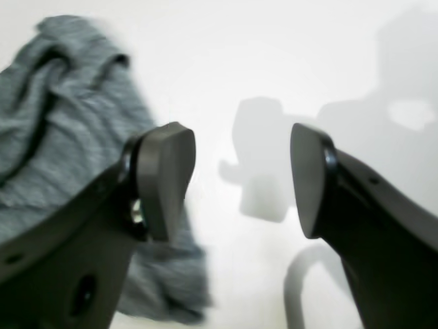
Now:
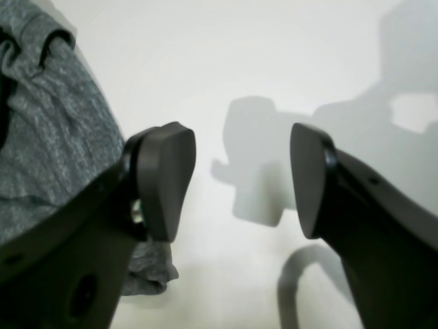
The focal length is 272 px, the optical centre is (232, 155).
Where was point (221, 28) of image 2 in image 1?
[230, 33]
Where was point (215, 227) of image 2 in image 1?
[222, 225]
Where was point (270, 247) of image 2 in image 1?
[276, 245]
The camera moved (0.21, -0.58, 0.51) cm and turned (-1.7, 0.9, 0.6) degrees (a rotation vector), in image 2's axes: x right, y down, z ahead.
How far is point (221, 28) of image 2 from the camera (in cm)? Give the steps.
Same point in image 1: (230, 33)
Lens distortion: small
Corrected for the turn = (230, 33) rotated by (1.7, -0.9, -0.6) degrees = (224, 23)
Disparity in y = 23 - 28 = -5 px, too small to triangulate
Depth: about 18.9 cm
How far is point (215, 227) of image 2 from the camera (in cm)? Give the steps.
Same point in image 1: (222, 225)
Lens distortion: small
Corrected for the turn = (222, 225) rotated by (1.7, -0.9, -0.6) degrees = (218, 217)
Disparity in y = 217 - 227 = -10 px
Pixels from centre = 217 - 155 = 62 px
Depth = (focal length * move down - pixels from centre * move ahead) / disparity = (272 * (-0.58) - 62 * 0.51) / (-10) = (-157.76 - 31.62) / (-10) = -189.38 / (-10) = 18.9 cm
